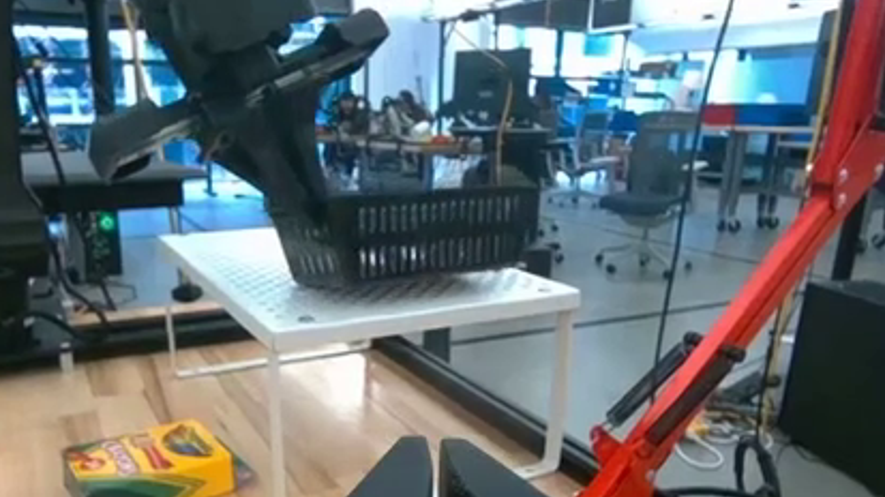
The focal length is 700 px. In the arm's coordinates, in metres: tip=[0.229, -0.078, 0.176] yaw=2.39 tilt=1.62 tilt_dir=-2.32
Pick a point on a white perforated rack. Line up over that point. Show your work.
White perforated rack: at (406, 307)
Where the gripper would land: below the image
Offset right in the image ≈ 0.005 m
Offset up in the image ≈ 0.308 m
Image right, in the arm's axes = (cos(yaw), sin(yaw)) = (cos(2.39), sin(2.39)) = (-0.731, 0.683)
Image up, in the arm's axes = (-sin(yaw), cos(yaw)) = (-0.683, -0.731)
Move = offset right × image right + offset up × image up = 0.005 × (-0.731, 0.683) + 0.308 × (-0.683, -0.731) = (-0.214, -0.222) m
Target = tip + move = (0.229, -0.078) + (-0.214, -0.222) = (0.015, -0.300) m
Distance to move = √((-0.214)² + (-0.222)²) = 0.308 m
Lined up before moving (within 0.02 m)? 0.308 ≥ 0.02, so no
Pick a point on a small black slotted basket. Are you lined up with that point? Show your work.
Small black slotted basket: at (416, 234)
Where the gripper would land: below the image
Offset right in the image ≈ 0.009 m
Offset up in the image ≈ 0.296 m
Image right, in the arm's axes = (cos(yaw), sin(yaw)) = (cos(2.39), sin(2.39)) = (-0.731, 0.683)
Image up, in the arm's axes = (-sin(yaw), cos(yaw)) = (-0.683, -0.731)
Move = offset right × image right + offset up × image up = 0.009 × (-0.731, 0.683) + 0.296 × (-0.683, -0.731) = (-0.209, -0.210) m
Target = tip + move = (0.229, -0.078) + (-0.209, -0.210) = (0.020, -0.288) m
Distance to move = √((-0.209)² + (-0.210)²) = 0.296 m
Lined up (within 0.02 m)? 0.296 ≥ 0.02, so no
